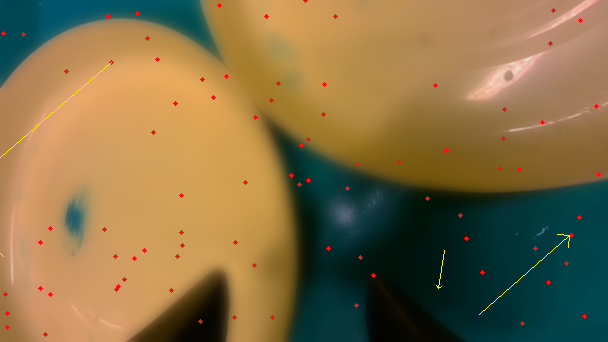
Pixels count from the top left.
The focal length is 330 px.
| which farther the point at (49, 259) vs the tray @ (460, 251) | the point at (49, 259) |
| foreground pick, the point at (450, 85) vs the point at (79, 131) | the point at (450, 85) |
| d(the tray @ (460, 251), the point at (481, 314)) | 21 millimeters |
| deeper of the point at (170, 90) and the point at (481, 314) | the point at (170, 90) |
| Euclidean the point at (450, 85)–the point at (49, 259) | 205 millimeters |
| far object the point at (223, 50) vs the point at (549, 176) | the point at (223, 50) |
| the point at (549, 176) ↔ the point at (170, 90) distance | 145 millimeters |
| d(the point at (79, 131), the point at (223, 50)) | 99 millimeters |
